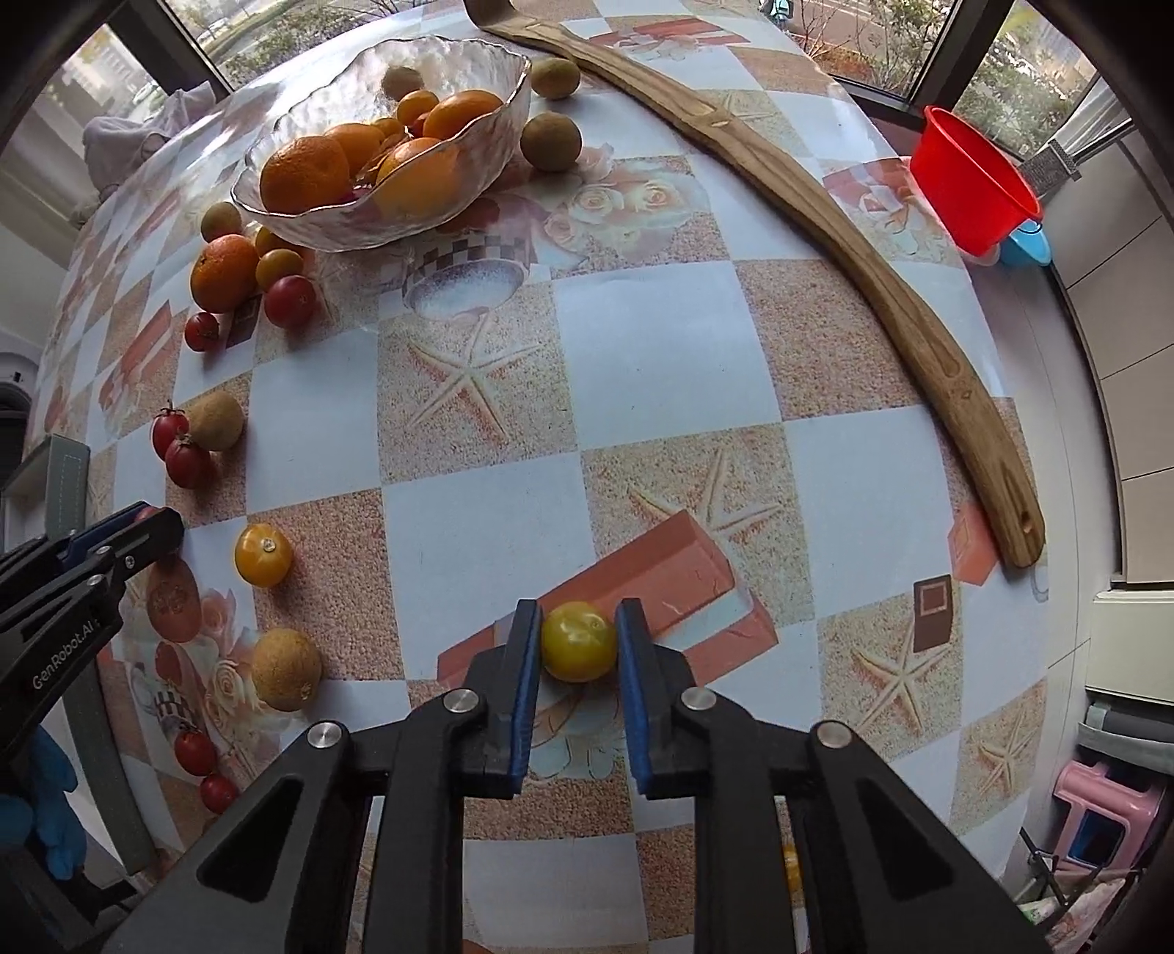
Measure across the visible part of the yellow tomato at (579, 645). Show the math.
Real size ≈ 2.2 cm
Endpoints: (579, 601), (579, 682)
Size in pixels = 682 - 601 = 81 px
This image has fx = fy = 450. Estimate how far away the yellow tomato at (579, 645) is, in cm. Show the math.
Depth = focal length × real size / size in pixels = 450 × 2.2 / 81 = 12.2 cm
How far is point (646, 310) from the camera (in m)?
0.141
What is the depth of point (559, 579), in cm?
13.2
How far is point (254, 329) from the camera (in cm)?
15.5
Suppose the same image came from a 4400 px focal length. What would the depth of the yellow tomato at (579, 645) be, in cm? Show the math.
Depth = focal length × real size / size in pixels = 4400 × 2.2 / 81 = 119.5 cm
